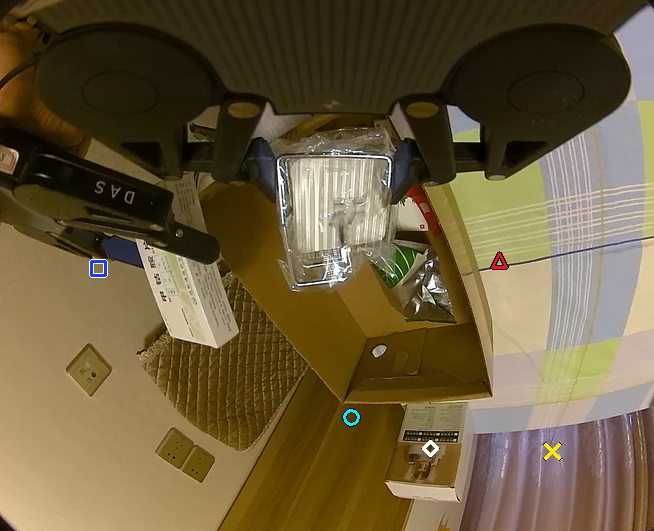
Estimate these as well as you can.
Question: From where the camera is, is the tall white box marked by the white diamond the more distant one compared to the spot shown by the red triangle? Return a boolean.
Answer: true

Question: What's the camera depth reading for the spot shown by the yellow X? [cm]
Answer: The spot shown by the yellow X sits about 95.5 cm away.

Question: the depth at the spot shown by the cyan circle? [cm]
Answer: Depth: 79.4 cm.

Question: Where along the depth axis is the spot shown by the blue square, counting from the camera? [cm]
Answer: Close to 55.0 cm.

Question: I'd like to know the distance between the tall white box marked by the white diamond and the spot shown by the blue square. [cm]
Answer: About 78.9 cm.

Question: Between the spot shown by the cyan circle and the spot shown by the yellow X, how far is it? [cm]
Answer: Around 107.5 cm.

